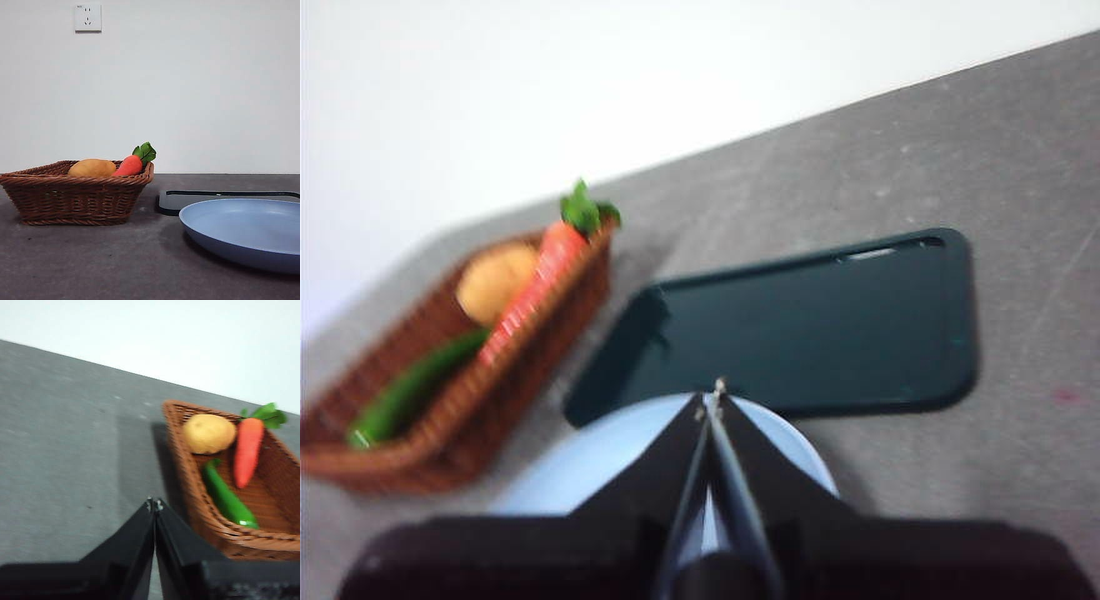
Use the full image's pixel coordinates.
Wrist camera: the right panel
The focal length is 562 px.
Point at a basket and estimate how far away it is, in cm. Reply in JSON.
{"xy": [439, 464], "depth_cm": 33.5}
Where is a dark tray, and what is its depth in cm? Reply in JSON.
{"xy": [800, 325], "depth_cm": 36.3}
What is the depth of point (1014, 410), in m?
0.255
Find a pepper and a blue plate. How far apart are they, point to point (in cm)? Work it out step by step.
Pepper: pixel (414, 386), depth ≈ 44.3 cm
Blue plate: pixel (589, 469), depth ≈ 32.5 cm
Difference across the image ≈ 16.4 cm
Depth difference = 44.3 − 32.5 = 11.8 cm
Straight-line distance = √(difference across the image² + depth difference²) = √(16.4² + 11.8²) = 20.2 cm
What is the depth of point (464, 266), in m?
0.572
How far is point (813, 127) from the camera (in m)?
0.696
